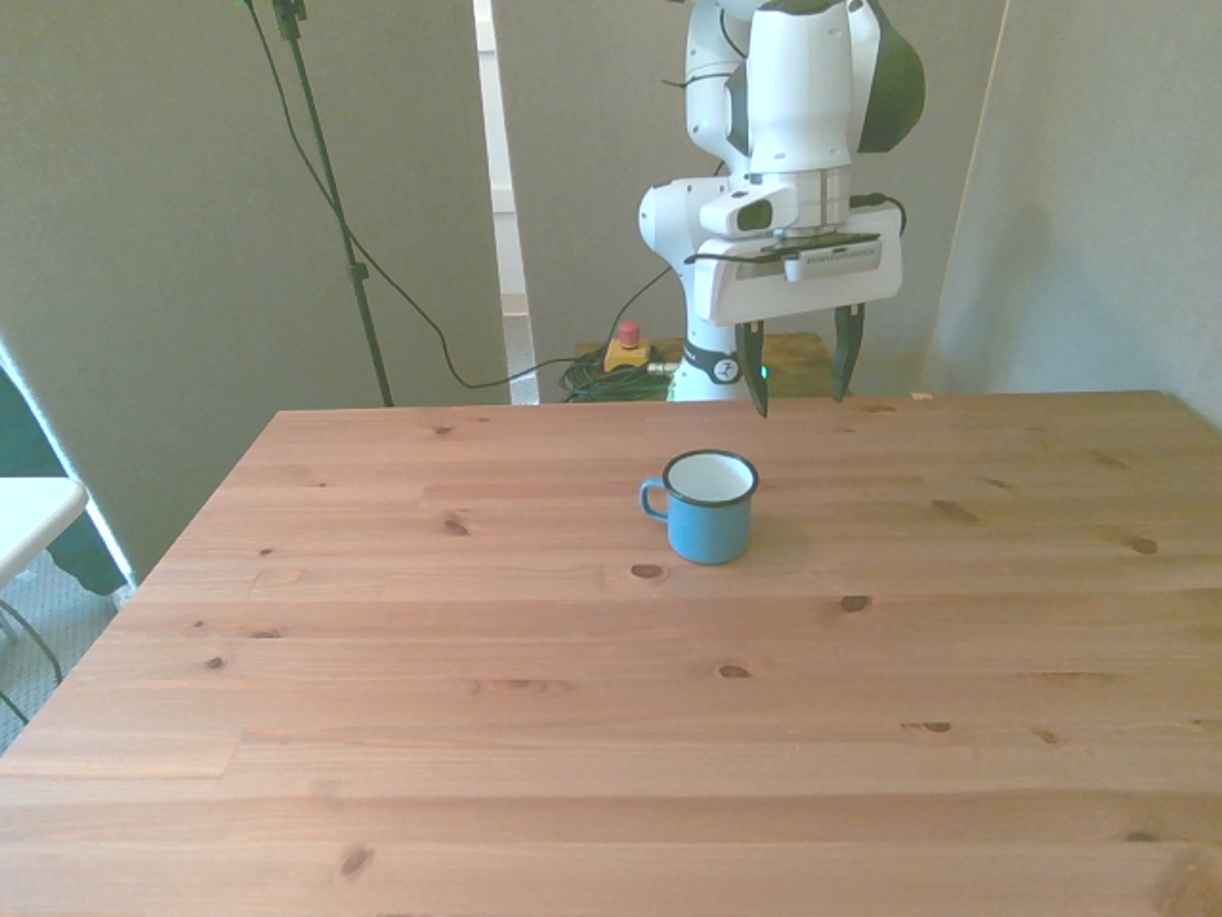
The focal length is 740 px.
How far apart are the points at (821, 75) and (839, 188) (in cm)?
8.7
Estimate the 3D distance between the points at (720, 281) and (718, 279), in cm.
0.4
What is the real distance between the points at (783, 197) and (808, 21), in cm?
12.7
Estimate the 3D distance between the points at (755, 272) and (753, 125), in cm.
12.0
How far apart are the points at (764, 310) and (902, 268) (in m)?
0.139
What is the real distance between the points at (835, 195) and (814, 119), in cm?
6.3
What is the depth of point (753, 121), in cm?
61.8
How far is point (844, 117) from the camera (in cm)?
60.3
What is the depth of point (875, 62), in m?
0.652
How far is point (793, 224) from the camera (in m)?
0.622
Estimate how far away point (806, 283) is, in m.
0.667
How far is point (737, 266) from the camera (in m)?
0.648
